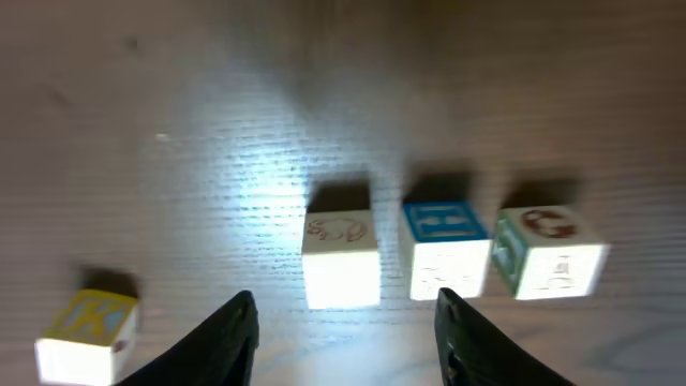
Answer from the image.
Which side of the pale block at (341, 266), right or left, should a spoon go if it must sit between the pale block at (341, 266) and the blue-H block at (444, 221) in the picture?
right
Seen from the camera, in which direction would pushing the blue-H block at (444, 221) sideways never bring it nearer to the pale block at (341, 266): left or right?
right
